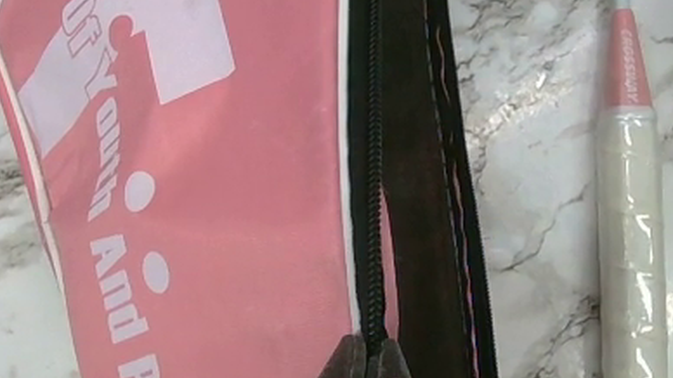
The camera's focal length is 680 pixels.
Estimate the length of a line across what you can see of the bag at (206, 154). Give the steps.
True span ~ 18.9 cm
Opposite edges: (26, 178), (460, 122)
Apparent span = sqrt((460 - 26)**2 + (178 - 122)**2) = 438 px
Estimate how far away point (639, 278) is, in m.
0.28
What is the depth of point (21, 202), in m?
0.30
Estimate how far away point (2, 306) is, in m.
0.30
